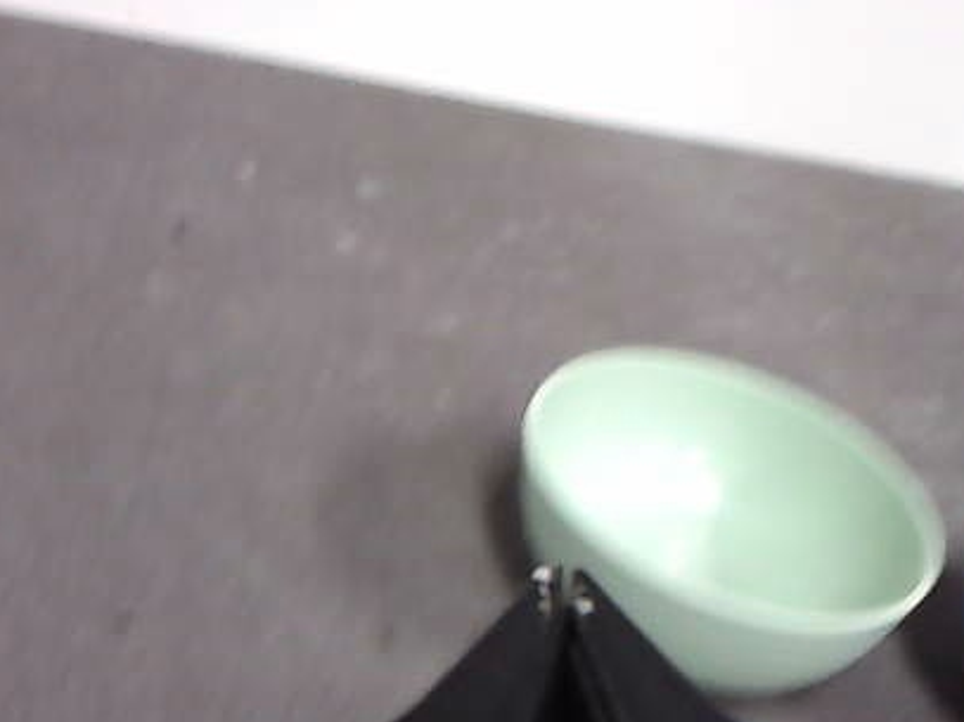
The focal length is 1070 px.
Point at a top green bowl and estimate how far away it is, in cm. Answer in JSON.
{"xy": [763, 536], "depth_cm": 38.9}
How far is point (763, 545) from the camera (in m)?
0.387
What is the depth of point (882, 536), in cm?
36.2
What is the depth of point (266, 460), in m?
0.381
